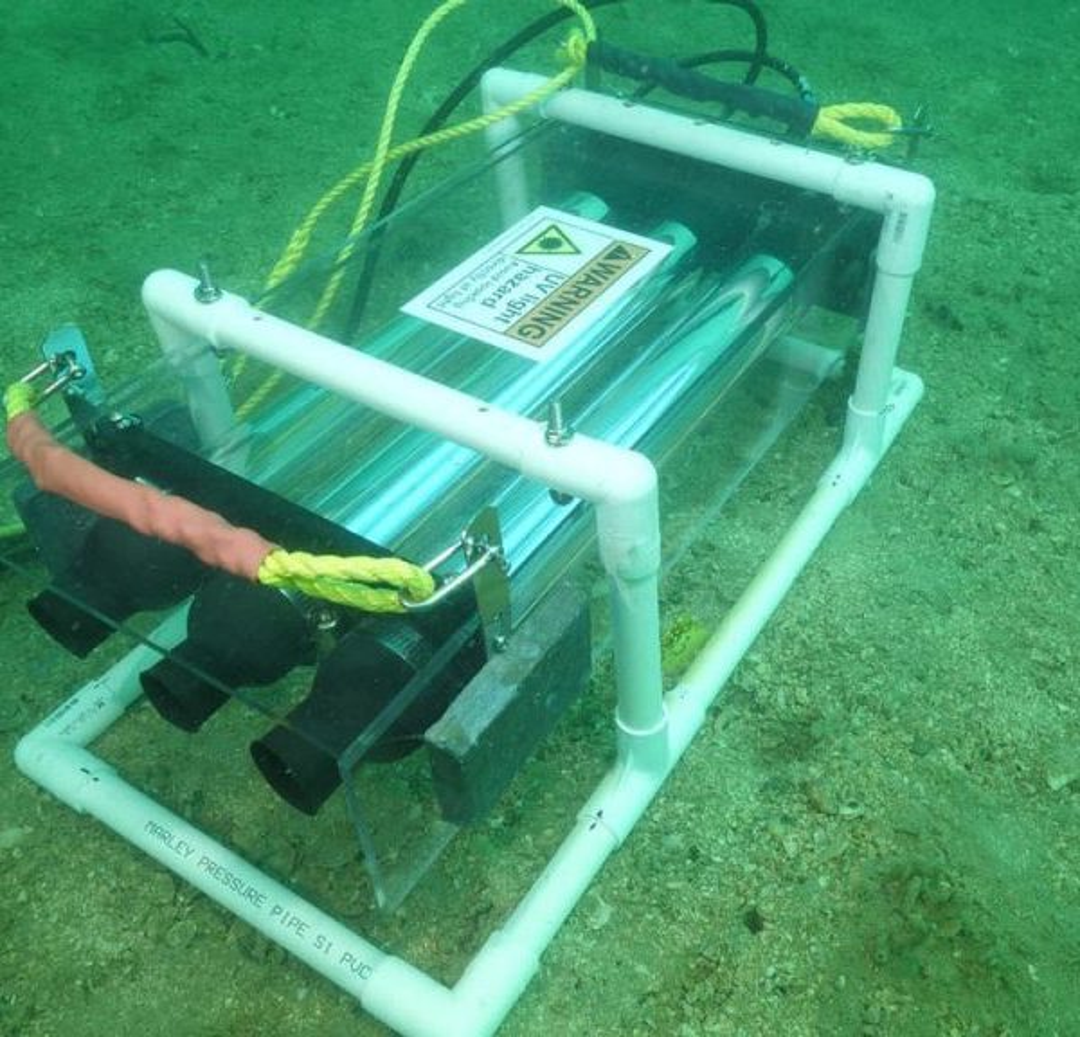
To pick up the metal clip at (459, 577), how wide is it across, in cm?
About 2.2 cm
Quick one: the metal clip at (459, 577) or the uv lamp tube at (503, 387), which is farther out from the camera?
The uv lamp tube
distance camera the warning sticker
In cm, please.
About 111.7 cm
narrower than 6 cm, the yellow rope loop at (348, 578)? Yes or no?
Yes
